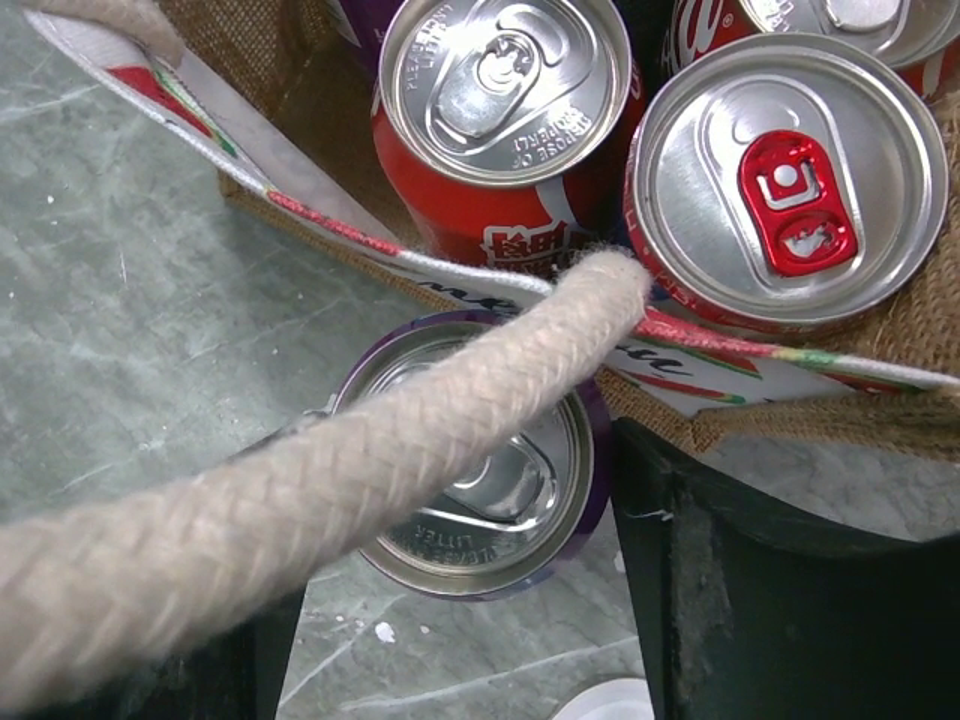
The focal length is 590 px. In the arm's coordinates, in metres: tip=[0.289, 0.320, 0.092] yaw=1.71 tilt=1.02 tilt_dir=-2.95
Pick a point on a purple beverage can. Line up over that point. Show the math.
Purple beverage can: at (497, 518)
Going straight down, the gripper lands at: (479, 422)
Error right in the image ≈ 0.007 m
Error up in the image ≈ -0.019 m
Image right, in the arm's axes = (cos(yaw), sin(yaw)) = (cos(1.71), sin(1.71)) = (-0.139, 0.990)
Image up, in the arm's axes = (-sin(yaw), cos(yaw)) = (-0.990, -0.139)
Move = error right × image right + error up × image up = 0.007 × (-0.139, 0.990) + (-0.019) × (-0.990, -0.139) = (0.018, 0.010) m
Goal = tip + move = (0.289, 0.320) + (0.018, 0.010) = (0.307, 0.330) m
Length of the move = √(0.018² + 0.010²) = 0.021 m
Lined up before the move (within 0.02 m)? 0.021 ≥ 0.02, so no
